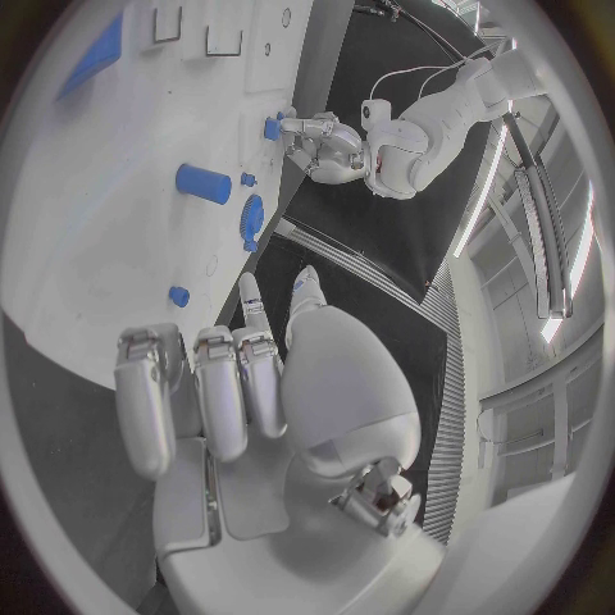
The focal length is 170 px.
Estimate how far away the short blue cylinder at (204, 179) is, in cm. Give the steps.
Physical size ≈ 1.5 cm
Edges: (199, 196), (207, 170)
Size in pixels = √((207 - 199)² + (196 - 170)²) = 27 px
Distance from the camera = focal length · physical size / size in pixels = 170 · 1.5 / 27 = 9.4 cm
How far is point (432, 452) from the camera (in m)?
0.750
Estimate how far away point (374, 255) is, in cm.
110.5
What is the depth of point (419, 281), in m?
1.082
